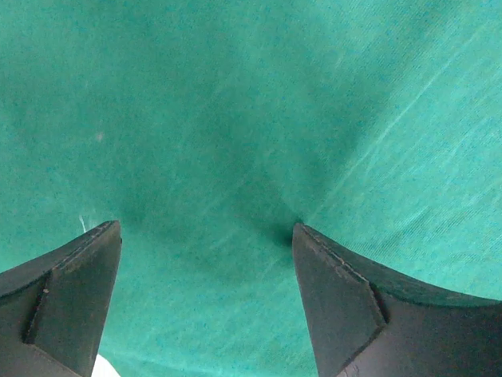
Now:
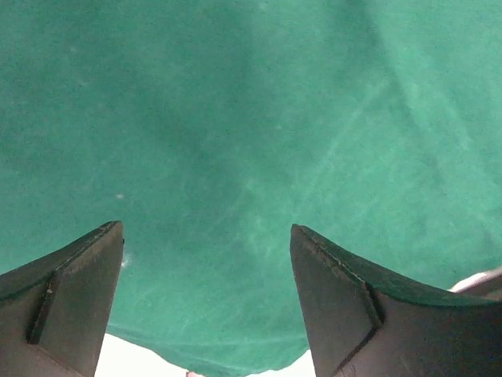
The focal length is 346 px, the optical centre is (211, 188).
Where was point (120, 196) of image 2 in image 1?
[101, 136]
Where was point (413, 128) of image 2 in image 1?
[495, 118]
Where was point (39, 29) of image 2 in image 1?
out of view
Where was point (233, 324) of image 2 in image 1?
[208, 347]
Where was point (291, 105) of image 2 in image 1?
[341, 51]
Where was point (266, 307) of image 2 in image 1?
[253, 333]
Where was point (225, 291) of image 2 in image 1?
[207, 300]
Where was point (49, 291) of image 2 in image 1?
on the gripper
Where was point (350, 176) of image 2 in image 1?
[396, 173]
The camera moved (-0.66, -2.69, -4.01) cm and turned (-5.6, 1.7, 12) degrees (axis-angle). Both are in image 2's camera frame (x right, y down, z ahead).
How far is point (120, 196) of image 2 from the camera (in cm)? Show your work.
Match in image 1: (101, 136)
Lens distortion: small
With the camera's turn undone = (101, 136) rotated by (5.6, -1.7, -12) degrees = (75, 126)
Disparity in y = 126 - 196 = -70 px
Pixels from centre = 126 - 188 = -62 px
Depth = (focal length * move down - pixels from centre * move ahead) / disparity = (346 * (-2.69) - (-62) * (-4.01)) / (-70) = (-930.74 - 248.62) / (-70) = -1179.36 / (-70) = 16.8 cm
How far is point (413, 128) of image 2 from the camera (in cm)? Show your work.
Match in image 1: (495, 118)
Lens distortion: too large to triangulate
Estimated depth ~ 15.4 cm
